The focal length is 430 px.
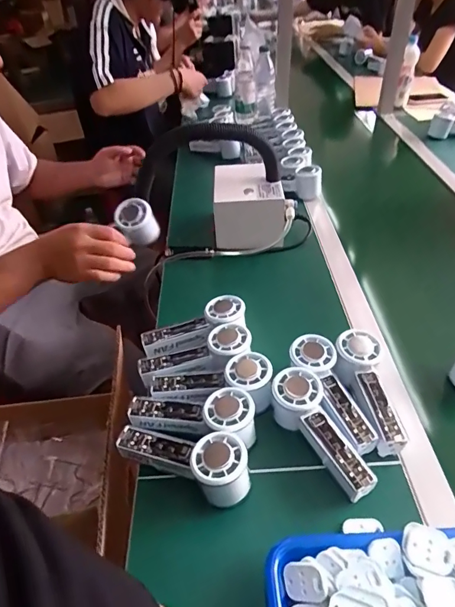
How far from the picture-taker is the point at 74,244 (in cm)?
62.3

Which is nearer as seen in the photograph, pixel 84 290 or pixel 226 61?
pixel 84 290

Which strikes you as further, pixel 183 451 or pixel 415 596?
pixel 183 451

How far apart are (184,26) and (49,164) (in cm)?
107.4

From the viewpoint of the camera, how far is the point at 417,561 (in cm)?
37.6

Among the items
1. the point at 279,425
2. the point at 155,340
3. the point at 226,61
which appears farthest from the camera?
the point at 226,61

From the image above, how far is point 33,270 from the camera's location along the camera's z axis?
626mm

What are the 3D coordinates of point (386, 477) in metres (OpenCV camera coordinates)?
(0.176, 0.192, 0.473)

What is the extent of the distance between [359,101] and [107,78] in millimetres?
811

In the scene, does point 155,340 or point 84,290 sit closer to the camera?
point 155,340

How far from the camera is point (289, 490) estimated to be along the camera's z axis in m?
0.469

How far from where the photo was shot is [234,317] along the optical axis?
23.30 inches

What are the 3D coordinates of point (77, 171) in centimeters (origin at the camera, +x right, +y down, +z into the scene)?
(-36.0, -31.8, 103.0)

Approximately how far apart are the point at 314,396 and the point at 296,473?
8.8cm

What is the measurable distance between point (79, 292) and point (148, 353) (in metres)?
0.501

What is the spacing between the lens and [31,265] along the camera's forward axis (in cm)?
62.4

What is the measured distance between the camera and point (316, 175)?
910 mm

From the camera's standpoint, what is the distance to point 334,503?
0.452 metres

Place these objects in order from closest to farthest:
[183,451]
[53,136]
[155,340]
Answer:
[183,451], [155,340], [53,136]

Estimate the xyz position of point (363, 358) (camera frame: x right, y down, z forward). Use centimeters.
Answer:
(16.6, 6.7, 52.4)

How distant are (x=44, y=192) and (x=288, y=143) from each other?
0.610 meters

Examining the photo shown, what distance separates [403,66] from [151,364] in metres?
1.184

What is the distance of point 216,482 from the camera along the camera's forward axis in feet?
1.369
